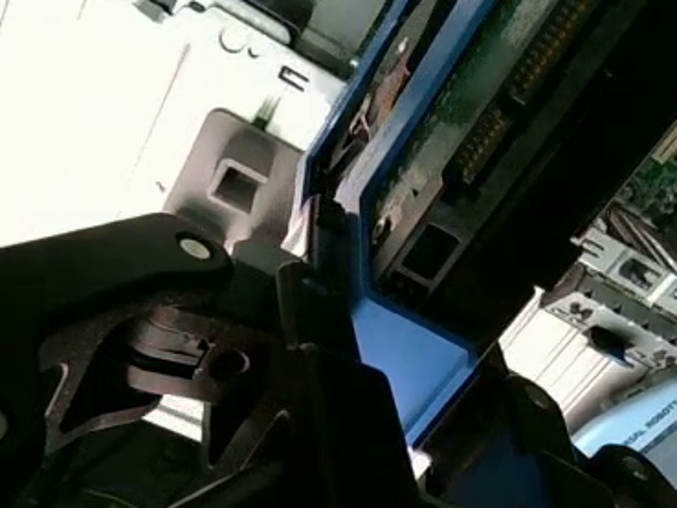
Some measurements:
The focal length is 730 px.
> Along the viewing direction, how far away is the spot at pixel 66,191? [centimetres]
49.7 cm
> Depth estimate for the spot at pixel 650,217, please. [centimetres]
48.4 cm
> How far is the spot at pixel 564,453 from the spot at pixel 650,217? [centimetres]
41.1 cm
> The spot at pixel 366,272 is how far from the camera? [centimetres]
13.5 cm
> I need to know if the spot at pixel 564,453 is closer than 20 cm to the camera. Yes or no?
yes
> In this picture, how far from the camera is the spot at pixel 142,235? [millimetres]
105 mm
